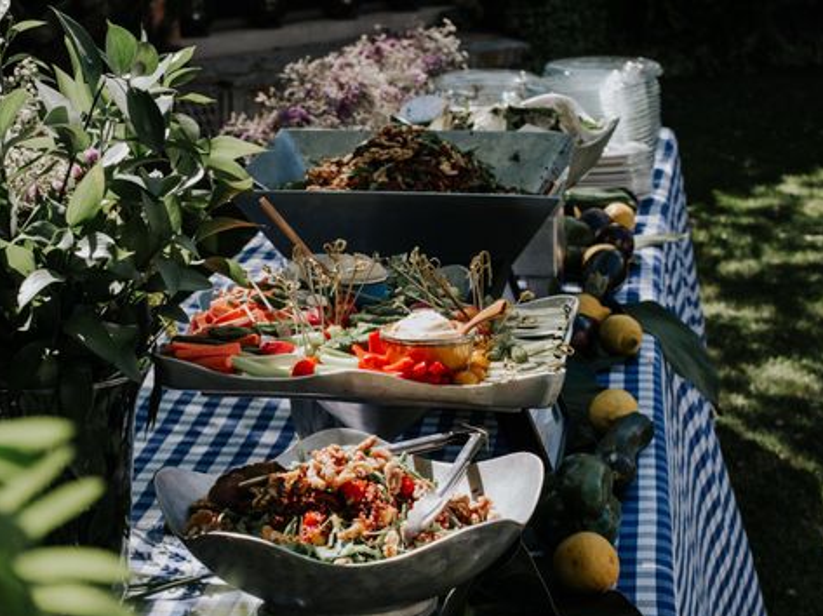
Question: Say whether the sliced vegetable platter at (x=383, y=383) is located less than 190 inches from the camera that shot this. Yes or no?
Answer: Yes.

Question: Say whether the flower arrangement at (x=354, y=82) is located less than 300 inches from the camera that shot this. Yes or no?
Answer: Yes.

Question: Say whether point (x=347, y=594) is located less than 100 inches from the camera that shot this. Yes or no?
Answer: Yes.

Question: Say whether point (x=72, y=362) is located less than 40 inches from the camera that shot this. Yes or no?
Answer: No.

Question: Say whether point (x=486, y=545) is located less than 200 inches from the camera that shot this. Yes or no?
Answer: Yes.

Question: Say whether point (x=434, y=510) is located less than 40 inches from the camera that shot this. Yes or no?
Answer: No.

